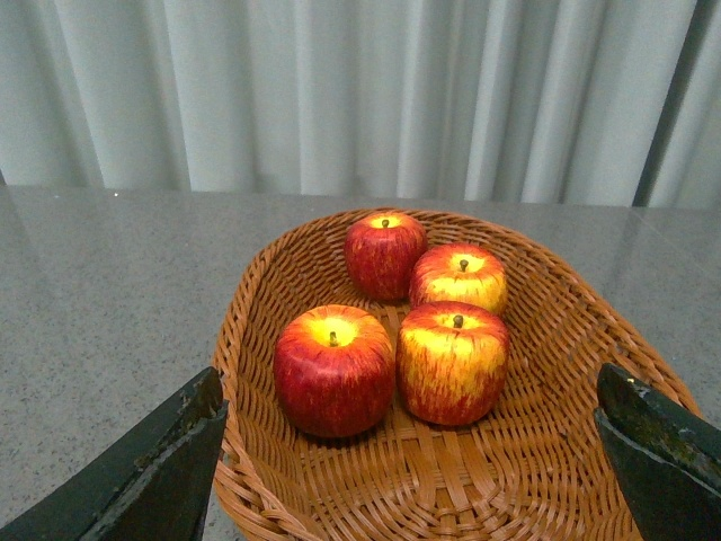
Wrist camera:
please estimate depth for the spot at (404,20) 55.2 centimetres.
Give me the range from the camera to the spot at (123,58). 60.5 centimetres.
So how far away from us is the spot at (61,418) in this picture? 28.6 centimetres.
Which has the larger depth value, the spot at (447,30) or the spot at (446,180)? The spot at (446,180).
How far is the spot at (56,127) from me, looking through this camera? 67.2 centimetres.
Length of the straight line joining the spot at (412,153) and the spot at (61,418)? 50.8 centimetres.
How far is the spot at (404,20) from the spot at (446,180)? 22.4 centimetres.
